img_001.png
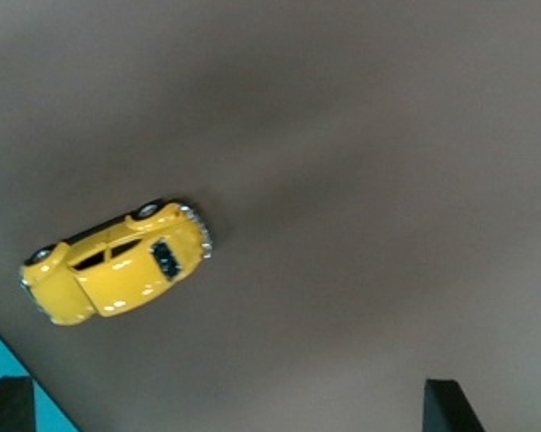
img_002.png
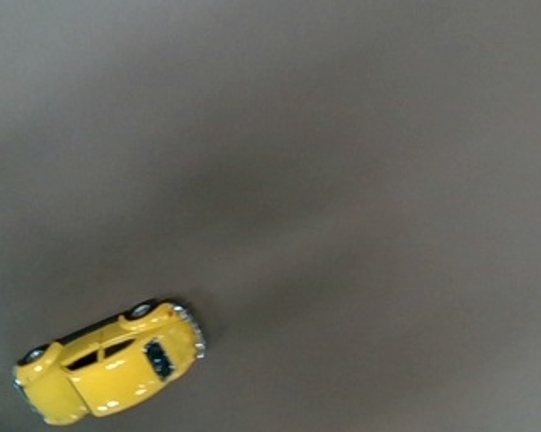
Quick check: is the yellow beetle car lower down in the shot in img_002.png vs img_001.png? Yes
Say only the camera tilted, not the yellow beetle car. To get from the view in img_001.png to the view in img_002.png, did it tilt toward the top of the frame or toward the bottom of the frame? Toward the top of the frame
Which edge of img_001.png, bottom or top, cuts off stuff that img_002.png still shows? Top
